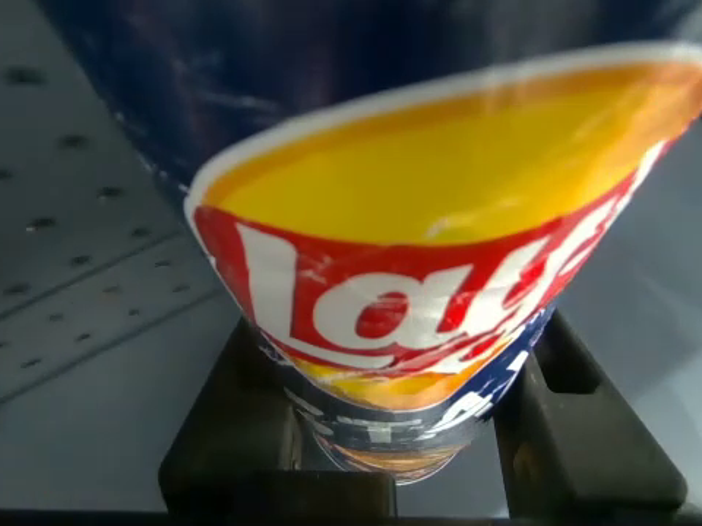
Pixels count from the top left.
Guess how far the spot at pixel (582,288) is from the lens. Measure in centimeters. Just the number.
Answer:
25.5
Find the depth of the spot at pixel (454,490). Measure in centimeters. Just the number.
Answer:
21.1
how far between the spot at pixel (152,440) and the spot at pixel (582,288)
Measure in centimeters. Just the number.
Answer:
23.2
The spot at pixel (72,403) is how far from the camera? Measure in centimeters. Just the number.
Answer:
23.9
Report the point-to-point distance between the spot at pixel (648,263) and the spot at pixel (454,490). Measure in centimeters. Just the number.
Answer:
16.4
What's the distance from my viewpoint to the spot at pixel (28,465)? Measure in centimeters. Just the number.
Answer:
22.5
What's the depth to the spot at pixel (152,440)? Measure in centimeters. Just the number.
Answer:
23.1
